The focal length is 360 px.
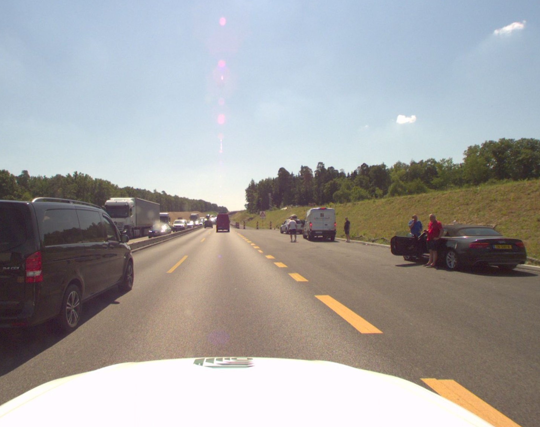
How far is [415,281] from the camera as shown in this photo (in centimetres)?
982

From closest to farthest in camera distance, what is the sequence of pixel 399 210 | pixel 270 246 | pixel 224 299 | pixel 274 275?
pixel 224 299 → pixel 274 275 → pixel 270 246 → pixel 399 210

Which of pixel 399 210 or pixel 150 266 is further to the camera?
pixel 399 210

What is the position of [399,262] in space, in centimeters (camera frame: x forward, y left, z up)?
(1402, -453, -177)

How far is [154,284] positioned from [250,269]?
3.77 m

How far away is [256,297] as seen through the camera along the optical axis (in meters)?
7.31

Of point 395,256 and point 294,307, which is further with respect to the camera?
point 395,256

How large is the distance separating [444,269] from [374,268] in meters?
2.05

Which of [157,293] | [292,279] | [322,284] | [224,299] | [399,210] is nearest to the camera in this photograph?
[224,299]

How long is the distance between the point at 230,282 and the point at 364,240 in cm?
1951

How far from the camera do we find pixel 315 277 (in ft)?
33.5

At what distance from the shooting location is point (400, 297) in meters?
7.61

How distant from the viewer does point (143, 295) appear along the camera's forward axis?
292 inches

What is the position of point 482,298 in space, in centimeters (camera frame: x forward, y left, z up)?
(780, -405, -164)

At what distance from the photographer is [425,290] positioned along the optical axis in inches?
337

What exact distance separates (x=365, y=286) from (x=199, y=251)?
1154 cm

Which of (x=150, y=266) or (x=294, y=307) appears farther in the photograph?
(x=150, y=266)

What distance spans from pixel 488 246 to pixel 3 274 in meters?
11.7

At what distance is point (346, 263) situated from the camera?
13.8 meters

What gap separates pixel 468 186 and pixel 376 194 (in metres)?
11.7

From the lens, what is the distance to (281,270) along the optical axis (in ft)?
37.7

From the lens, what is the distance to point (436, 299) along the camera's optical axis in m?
7.50

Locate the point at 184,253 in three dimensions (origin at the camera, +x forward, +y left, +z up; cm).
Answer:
(1789, 446, -198)
